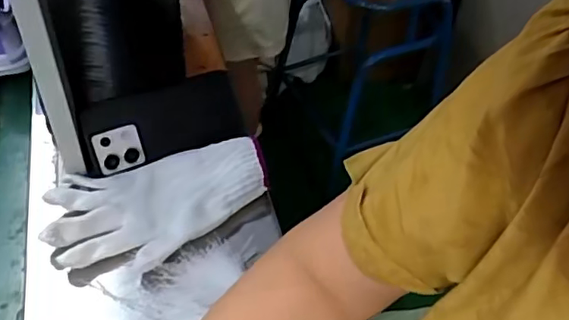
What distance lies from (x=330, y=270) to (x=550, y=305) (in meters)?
0.144

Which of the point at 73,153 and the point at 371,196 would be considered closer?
the point at 371,196

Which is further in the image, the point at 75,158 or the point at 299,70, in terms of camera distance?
the point at 299,70

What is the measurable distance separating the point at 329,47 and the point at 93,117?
1196 millimetres

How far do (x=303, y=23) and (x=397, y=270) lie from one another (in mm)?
1350

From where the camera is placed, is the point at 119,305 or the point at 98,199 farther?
the point at 98,199

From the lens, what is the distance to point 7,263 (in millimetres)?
543

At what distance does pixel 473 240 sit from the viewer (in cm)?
28.5

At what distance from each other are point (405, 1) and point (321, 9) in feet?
1.480

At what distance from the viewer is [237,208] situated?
0.553 m

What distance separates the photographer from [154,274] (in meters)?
0.504

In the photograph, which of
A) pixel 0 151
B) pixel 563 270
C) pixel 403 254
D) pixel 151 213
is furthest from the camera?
pixel 0 151

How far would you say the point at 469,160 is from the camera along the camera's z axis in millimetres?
264

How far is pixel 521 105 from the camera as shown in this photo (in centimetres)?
24.3

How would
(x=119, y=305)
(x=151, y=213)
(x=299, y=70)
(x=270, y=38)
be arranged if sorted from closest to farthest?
(x=119, y=305) → (x=151, y=213) → (x=270, y=38) → (x=299, y=70)

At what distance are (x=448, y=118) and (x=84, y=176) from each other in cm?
40.0

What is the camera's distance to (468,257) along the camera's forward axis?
0.292 metres

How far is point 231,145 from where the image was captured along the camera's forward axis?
1.909 feet

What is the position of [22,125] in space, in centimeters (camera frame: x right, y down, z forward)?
(-31.4, -4.1, 68.1)

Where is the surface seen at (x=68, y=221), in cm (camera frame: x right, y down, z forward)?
(-19.8, 5.6, 52.1)

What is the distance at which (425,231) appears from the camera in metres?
0.292

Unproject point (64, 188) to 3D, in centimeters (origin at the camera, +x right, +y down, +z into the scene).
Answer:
(-21.5, 2.8, 55.7)

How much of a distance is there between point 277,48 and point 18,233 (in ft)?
2.528
